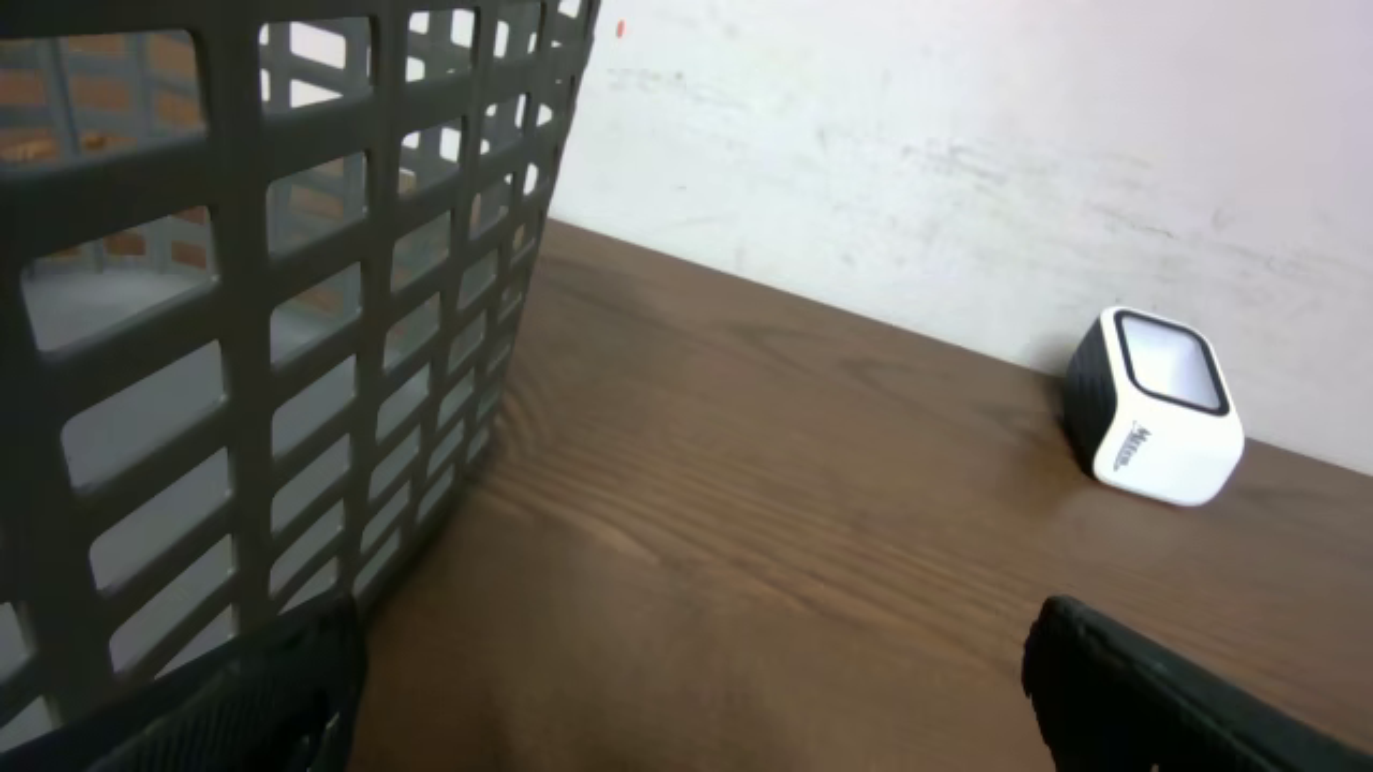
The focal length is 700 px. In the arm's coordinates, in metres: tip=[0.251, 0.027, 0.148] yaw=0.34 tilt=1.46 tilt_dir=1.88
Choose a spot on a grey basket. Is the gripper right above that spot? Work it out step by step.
Grey basket: pixel (279, 159)
Where the gripper would land: below the image
Error right in the image ≈ -0.074 m
Error up in the image ≈ 0.048 m
Image right, in the arm's axes = (cos(yaw), sin(yaw)) = (cos(0.34), sin(0.34)) = (0.943, 0.333)
Image up, in the arm's axes = (-sin(yaw), cos(yaw)) = (-0.333, 0.943)
Move = error right * image right + error up * image up = -0.074 * (0.943, 0.333) + 0.048 * (-0.333, 0.943) = (-0.086, 0.021) m
New position = tip + move = (0.251, 0.027) + (-0.086, 0.021) = (0.165, 0.048) m
Distance to move = sqrt((-0.086)^2 + 0.021^2) = 0.089 m
Lined up (within 0.02 m)? 0.089 >= 0.02, so no
